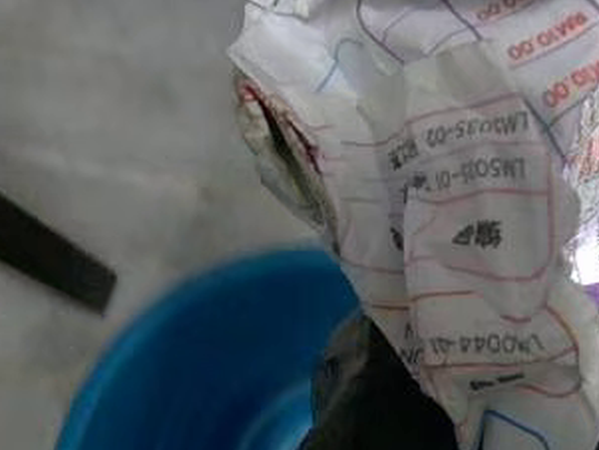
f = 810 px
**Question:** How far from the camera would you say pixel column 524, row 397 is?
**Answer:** 0.058 metres

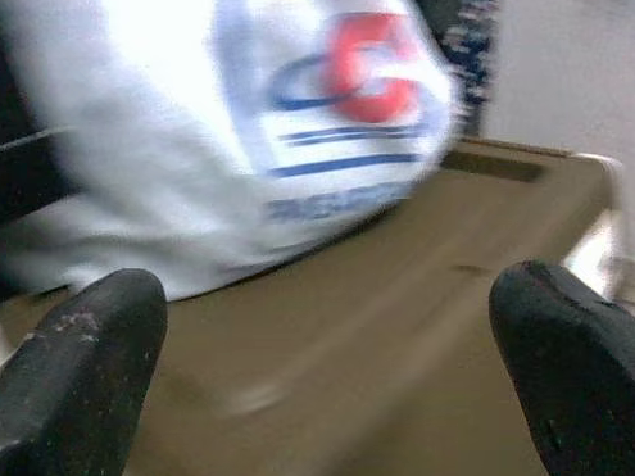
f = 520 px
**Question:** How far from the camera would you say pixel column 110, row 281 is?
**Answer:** 0.084 metres

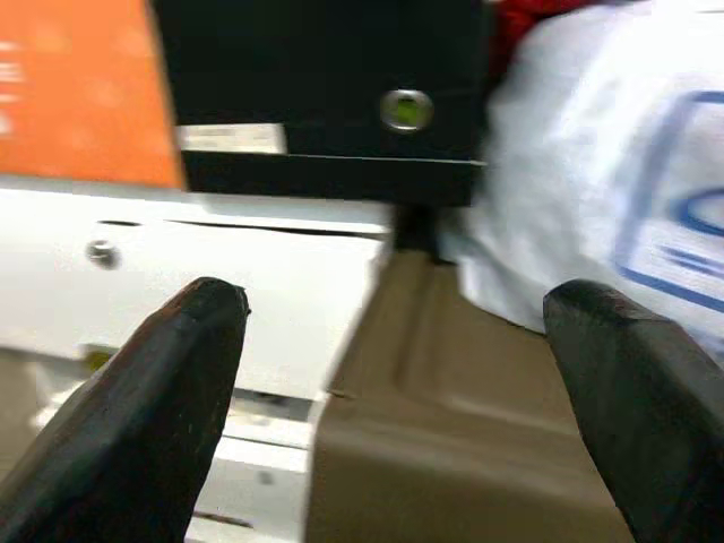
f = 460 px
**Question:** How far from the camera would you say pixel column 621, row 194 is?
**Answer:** 0.242 metres

